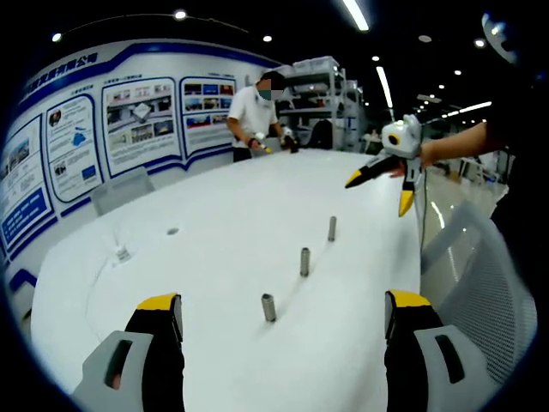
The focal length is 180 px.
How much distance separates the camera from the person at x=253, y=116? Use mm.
1414 millimetres

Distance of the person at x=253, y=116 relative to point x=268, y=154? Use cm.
37.3 centimetres

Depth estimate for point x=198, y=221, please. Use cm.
50.5 centimetres

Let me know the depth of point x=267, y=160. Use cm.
131.9 centimetres

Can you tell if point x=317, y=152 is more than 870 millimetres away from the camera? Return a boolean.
true

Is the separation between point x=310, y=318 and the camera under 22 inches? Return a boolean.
true

